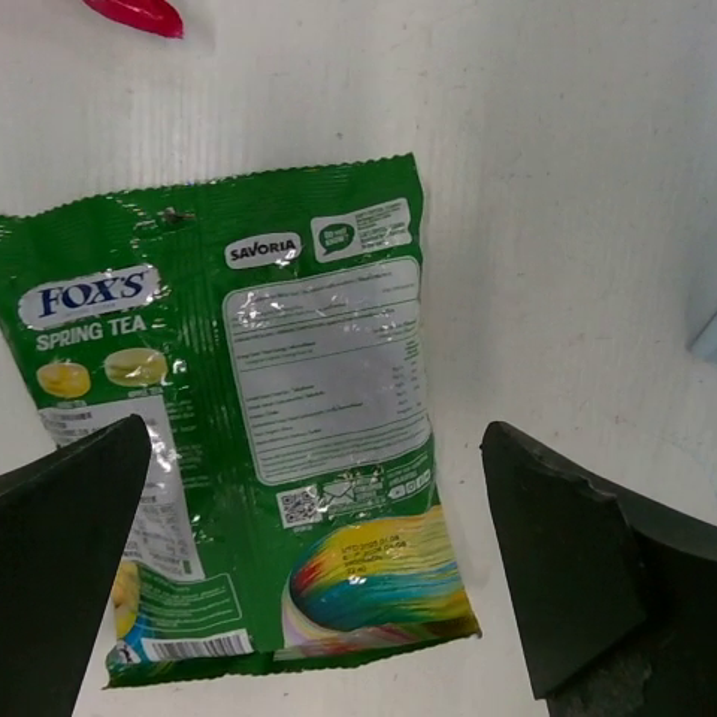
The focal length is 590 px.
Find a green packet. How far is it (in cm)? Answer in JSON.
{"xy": [236, 312], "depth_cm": 16.4}
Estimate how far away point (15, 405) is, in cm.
20.2
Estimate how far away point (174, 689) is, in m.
0.236
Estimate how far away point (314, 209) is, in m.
0.169
